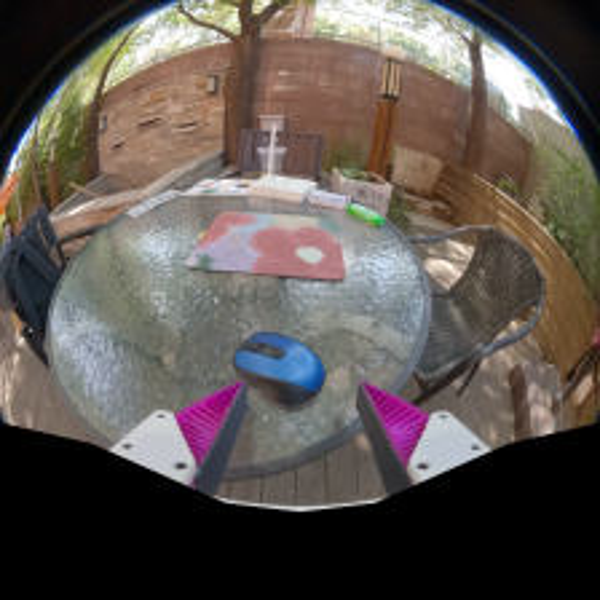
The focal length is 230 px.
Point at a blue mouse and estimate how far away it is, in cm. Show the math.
Position in the image: (282, 368)
Edge pixels: (263, 393), (297, 341)
Apparent size = √((297 − 263)² + (393 − 341)²) = 62 px
Real size ≈ 5.9 cm
Depth = focal length × real size ÷ apparent size = 230 × 5.9 ÷ 62 = 21.9 cm
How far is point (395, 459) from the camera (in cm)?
7.2
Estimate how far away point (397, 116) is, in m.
2.348
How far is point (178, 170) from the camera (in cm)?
187.0
